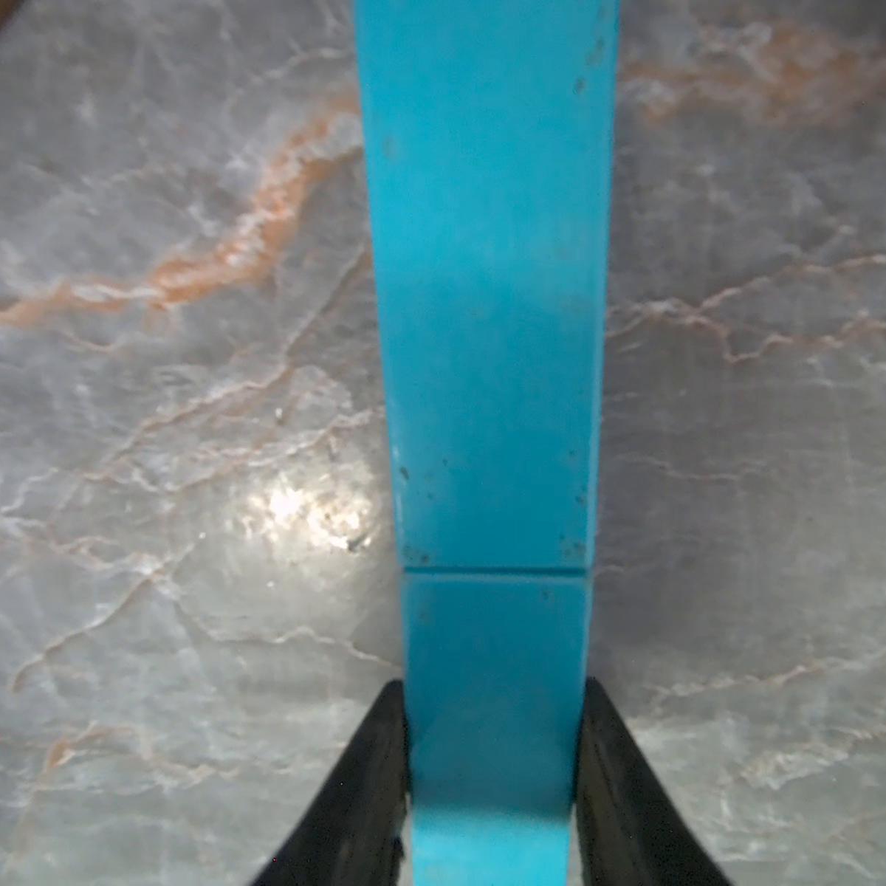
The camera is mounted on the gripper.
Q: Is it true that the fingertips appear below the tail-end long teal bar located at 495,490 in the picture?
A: Yes
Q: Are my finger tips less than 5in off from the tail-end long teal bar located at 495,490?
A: Yes
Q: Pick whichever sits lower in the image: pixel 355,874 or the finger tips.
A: Pixel 355,874
